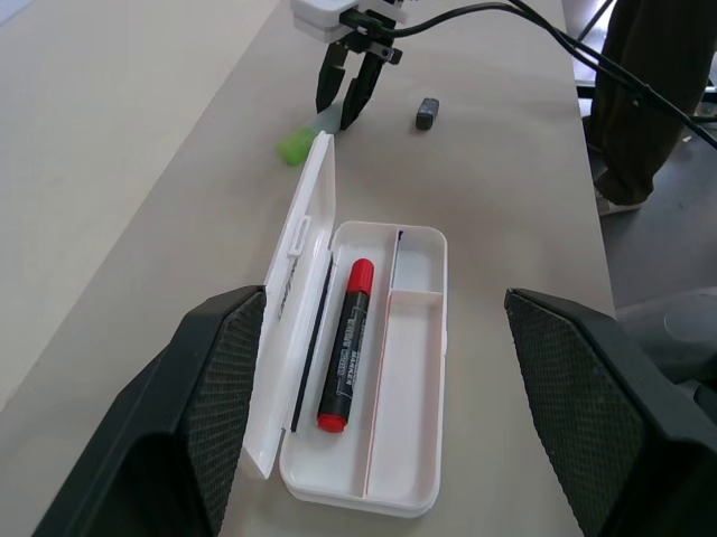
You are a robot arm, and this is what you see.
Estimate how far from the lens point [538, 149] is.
Approximately 15 in.
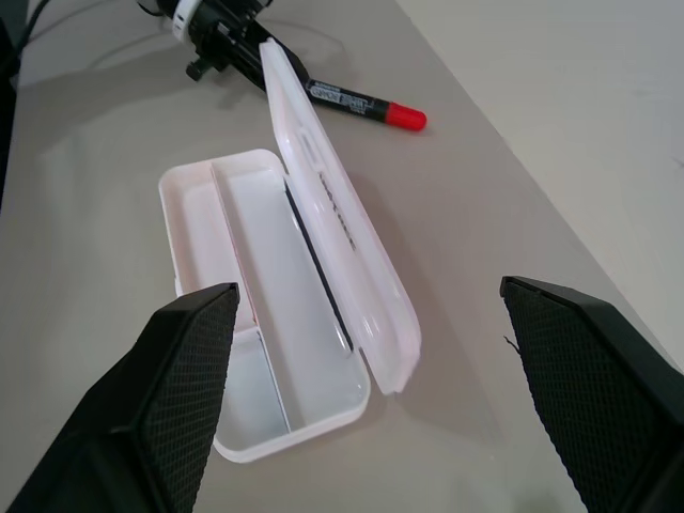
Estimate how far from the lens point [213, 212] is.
Approximately 11 in.
